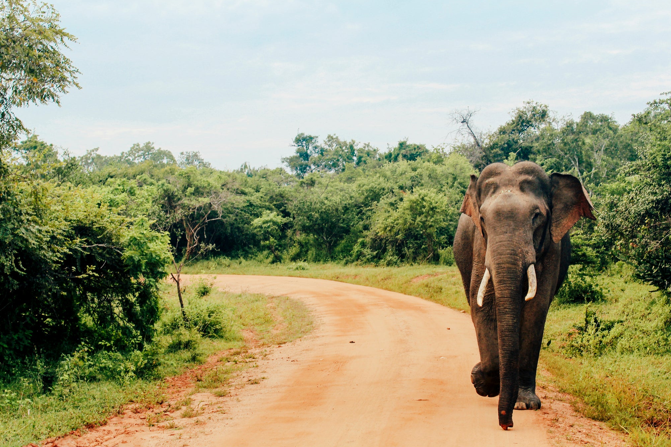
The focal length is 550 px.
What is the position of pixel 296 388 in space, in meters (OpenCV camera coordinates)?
(-0.60, 2.52, 8.41)

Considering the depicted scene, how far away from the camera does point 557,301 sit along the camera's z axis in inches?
602

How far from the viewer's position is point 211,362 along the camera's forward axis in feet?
35.7

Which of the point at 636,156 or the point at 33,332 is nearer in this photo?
the point at 33,332

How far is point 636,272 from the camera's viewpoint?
12.8 meters

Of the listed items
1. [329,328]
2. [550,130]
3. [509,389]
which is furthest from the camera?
[550,130]

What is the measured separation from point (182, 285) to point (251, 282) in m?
3.96

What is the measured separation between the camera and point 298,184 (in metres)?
44.7

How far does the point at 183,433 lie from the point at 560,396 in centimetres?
506

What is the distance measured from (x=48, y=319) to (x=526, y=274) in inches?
348

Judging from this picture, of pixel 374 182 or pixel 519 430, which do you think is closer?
pixel 519 430

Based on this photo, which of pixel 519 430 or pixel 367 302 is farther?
pixel 367 302

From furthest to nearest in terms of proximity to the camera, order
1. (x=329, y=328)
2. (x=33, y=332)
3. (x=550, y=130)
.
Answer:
(x=550, y=130) > (x=329, y=328) > (x=33, y=332)

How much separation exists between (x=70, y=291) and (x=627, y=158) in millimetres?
33612

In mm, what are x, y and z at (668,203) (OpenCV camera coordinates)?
(6768, -403, 11188)

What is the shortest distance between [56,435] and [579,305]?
12.9m

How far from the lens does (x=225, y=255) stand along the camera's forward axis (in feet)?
121

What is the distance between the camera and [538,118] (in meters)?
41.1

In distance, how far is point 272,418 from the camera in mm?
6885

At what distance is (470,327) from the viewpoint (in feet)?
43.3

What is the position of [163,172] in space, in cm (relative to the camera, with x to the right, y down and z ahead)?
(-1276, -376, 4069)

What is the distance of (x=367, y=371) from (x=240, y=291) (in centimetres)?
1359

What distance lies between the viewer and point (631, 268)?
1654cm
